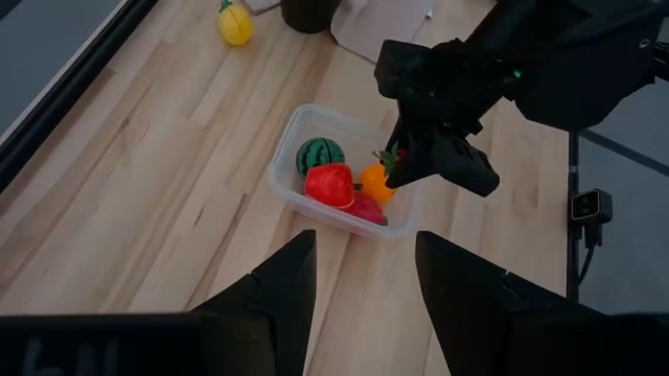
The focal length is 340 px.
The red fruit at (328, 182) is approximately 5.4 centimeters in width.
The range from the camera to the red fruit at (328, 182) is 37.4 centimeters.
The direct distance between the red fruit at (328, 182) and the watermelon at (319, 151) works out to 5.4 centimeters.
